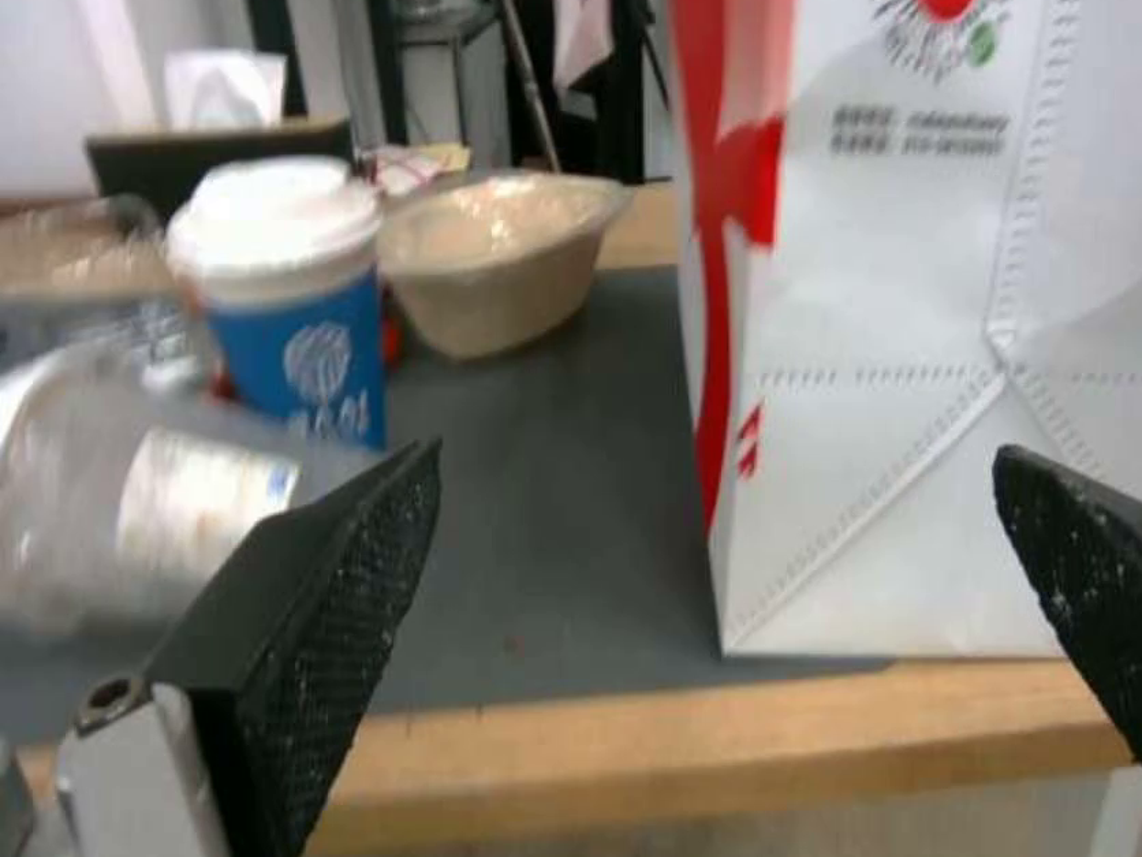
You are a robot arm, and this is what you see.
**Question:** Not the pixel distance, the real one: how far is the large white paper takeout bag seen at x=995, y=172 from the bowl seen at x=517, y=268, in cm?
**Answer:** 32 cm

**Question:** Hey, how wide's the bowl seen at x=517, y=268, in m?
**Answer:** 0.15 m

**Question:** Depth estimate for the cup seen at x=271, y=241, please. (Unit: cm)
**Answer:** 28 cm

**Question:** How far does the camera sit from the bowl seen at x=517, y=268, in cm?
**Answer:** 44 cm

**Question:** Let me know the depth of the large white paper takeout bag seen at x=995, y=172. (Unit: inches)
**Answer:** 7 in

